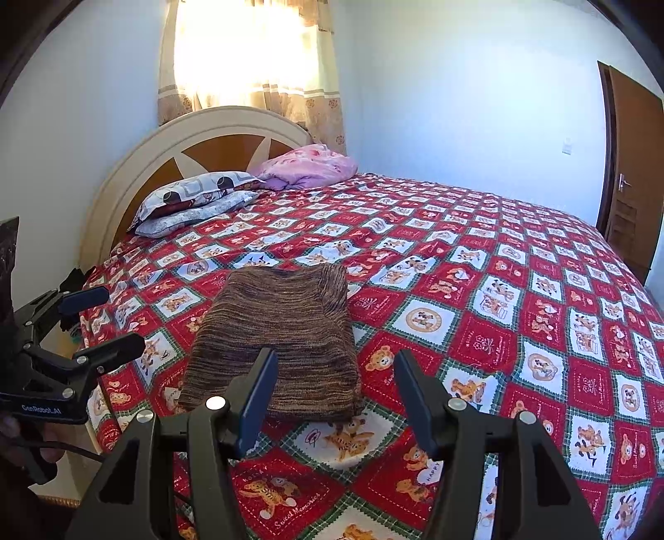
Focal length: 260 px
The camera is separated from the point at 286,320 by 32 centimeters.
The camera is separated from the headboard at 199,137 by 104 centimeters.
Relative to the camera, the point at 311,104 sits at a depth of 163 centimeters.
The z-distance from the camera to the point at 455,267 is 47 centimeters.
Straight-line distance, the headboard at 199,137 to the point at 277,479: 145 centimeters.
